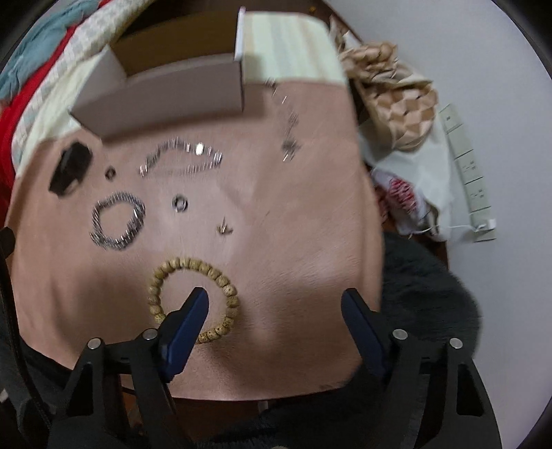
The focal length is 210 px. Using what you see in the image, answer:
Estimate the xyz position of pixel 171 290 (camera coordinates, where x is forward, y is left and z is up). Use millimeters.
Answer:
(160, 86, -47)

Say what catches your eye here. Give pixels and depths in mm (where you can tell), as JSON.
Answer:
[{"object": "wooden bead bracelet", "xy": [232, 301]}, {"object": "power strip", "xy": [469, 173]}, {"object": "dark fuzzy garment", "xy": [424, 276], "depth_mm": 198}]

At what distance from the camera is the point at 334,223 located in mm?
178

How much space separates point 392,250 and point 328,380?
0.184 metres

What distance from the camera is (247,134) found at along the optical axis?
0.183 meters

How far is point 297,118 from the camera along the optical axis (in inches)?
7.45

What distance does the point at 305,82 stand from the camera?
0.197 meters

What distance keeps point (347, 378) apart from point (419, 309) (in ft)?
0.315

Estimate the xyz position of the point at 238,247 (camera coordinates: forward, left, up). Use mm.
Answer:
(169, 29, -10)

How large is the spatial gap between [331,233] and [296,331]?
87 mm

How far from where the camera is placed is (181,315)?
0.273 ft

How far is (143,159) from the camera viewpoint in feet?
0.568

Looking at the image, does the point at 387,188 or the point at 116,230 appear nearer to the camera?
the point at 116,230

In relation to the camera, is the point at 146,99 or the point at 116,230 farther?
the point at 116,230

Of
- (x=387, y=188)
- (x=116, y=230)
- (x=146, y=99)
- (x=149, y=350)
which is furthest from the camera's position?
(x=387, y=188)

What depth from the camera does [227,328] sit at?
15.8 cm

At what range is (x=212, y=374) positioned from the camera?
15.1 centimetres

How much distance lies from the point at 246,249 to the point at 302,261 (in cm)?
4.6
